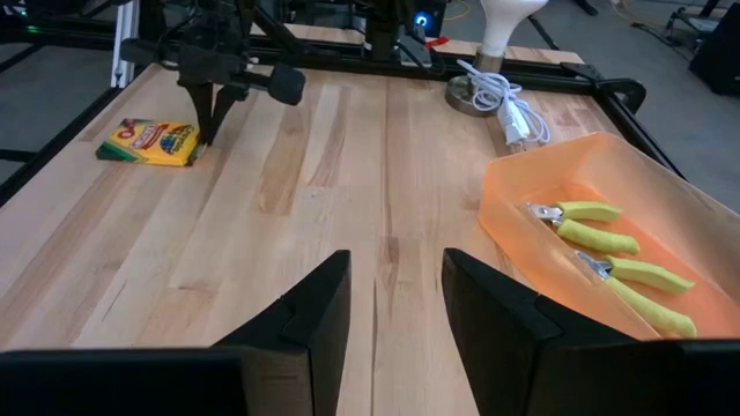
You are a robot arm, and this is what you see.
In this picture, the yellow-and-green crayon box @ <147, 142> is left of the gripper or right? Going by the photo, left.
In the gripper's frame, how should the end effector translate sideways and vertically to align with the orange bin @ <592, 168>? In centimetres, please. The sideways and vertical offset from the gripper's axis to the orange bin @ <592, 168> is 25.0 centimetres to the right and 5.9 centimetres down.
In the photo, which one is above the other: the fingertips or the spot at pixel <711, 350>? The fingertips appear above the spot at pixel <711, 350> in the photo.
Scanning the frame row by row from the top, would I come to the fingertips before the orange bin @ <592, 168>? No.
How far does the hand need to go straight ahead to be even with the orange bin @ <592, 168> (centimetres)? About 32.7 centimetres.
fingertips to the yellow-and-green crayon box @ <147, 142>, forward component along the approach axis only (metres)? Approximately 0.330 metres.
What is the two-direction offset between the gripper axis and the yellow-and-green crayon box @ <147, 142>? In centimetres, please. It's 26.4 centimetres to the left and 3.0 centimetres down in the gripper's frame.
